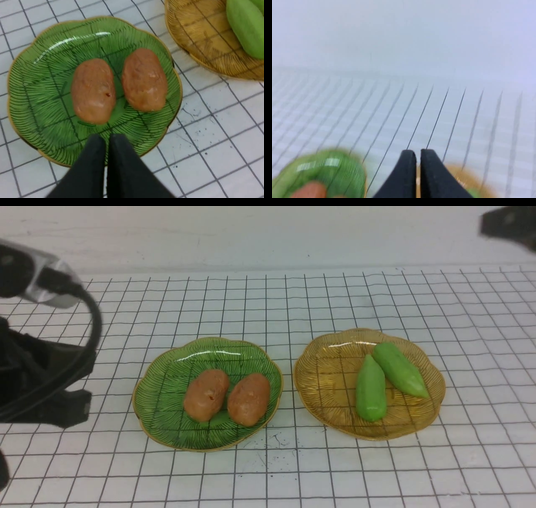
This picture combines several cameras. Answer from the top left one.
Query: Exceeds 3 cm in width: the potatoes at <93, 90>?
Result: yes
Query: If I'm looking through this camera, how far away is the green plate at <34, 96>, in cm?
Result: About 46.0 cm.
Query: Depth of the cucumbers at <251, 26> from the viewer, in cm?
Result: I'd say 47.0 cm.
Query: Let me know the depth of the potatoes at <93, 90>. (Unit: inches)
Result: Somewhere near 15.7 in.
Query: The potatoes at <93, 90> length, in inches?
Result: Somewhere around 3.5 in.
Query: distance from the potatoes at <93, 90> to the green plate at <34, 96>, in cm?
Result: Close to 10.9 cm.
